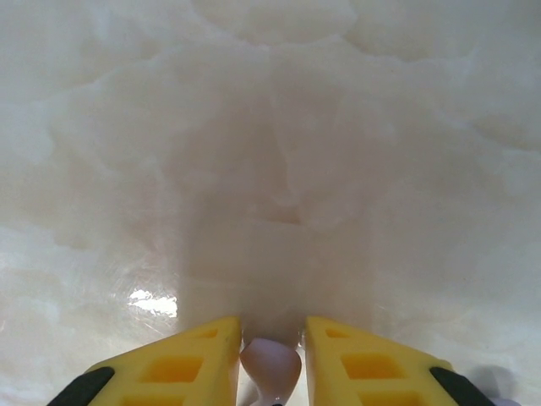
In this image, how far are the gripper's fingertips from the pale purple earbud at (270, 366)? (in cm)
About 1.1 cm.

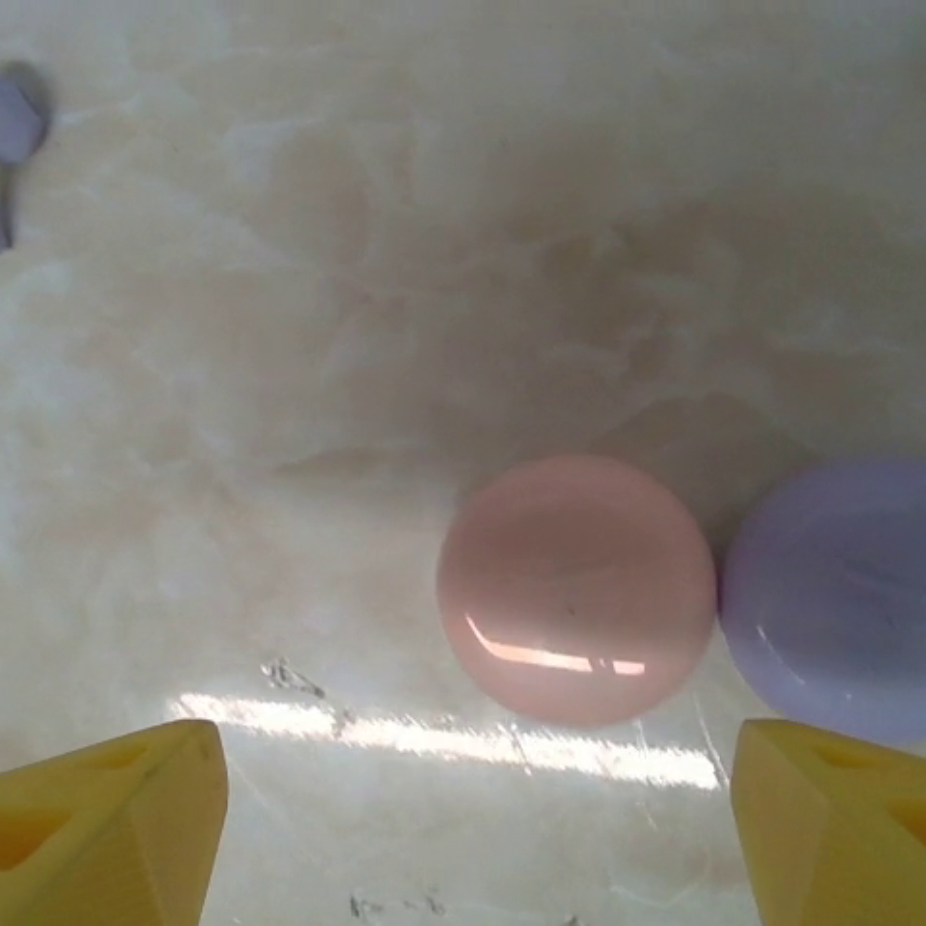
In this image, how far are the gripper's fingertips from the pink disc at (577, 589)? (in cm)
About 4.0 cm.

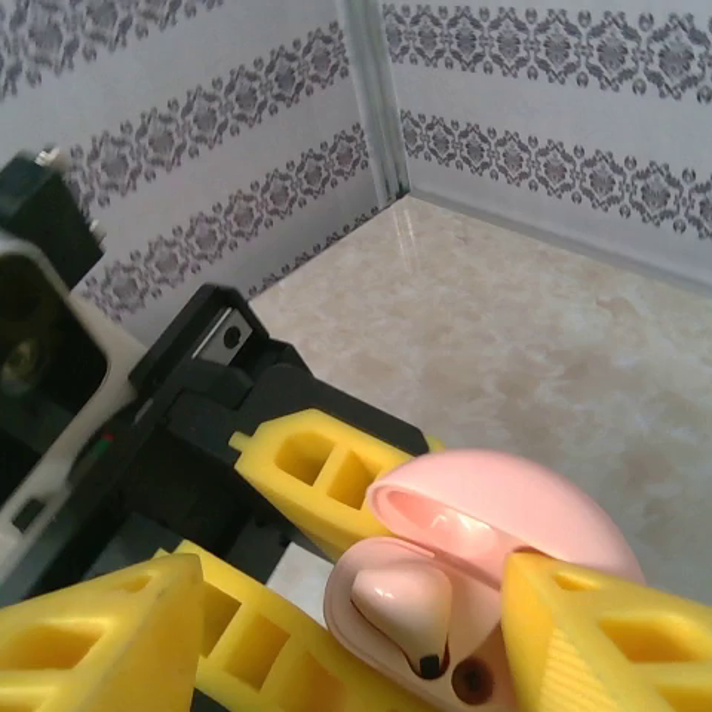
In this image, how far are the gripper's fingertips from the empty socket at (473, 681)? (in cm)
About 2.4 cm.

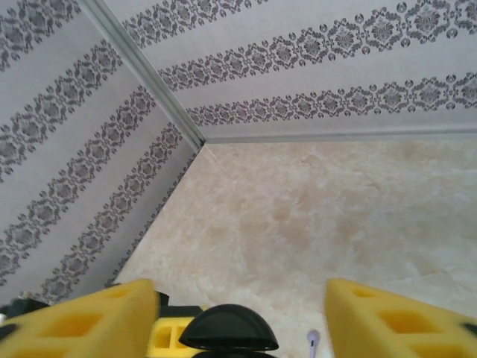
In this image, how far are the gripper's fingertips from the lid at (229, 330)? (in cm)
About 4.7 cm.

